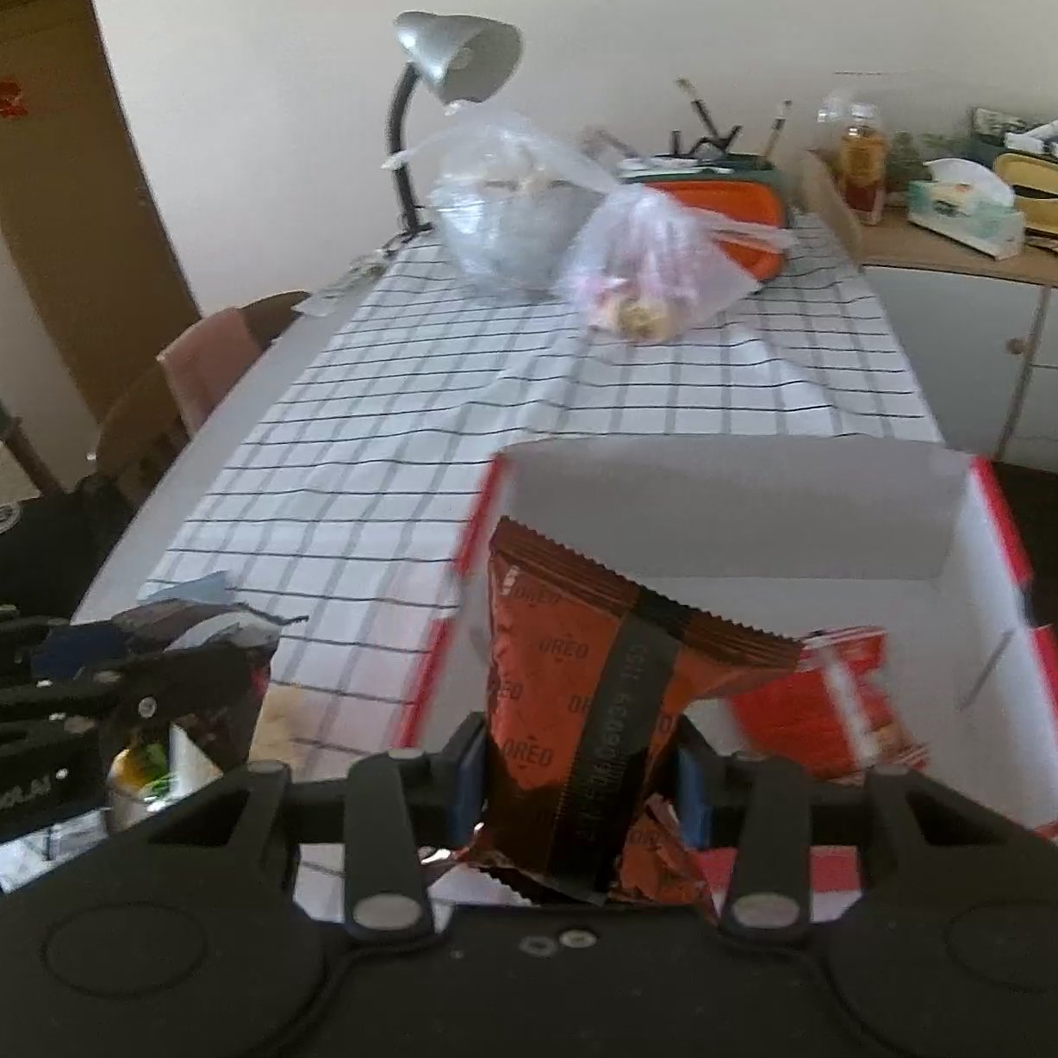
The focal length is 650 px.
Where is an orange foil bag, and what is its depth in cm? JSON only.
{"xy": [595, 669], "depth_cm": 12.5}
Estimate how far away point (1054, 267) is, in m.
0.658
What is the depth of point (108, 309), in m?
1.755
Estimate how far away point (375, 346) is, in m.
0.712
